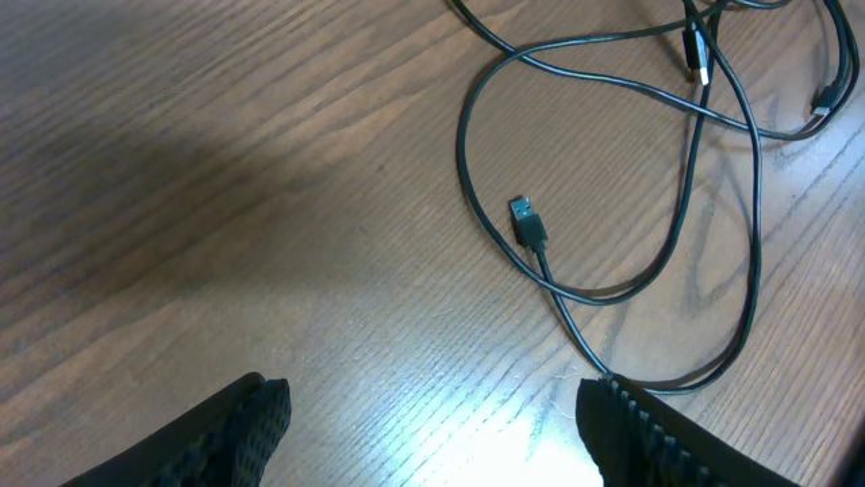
### What depth would a depth sensor at the camera report for the plug at pixel <527, 222>? Write numbers in words.
twenty-seven centimetres

### Say whether the plug at pixel <527, 222> is left of the gripper. (Y/N)
N

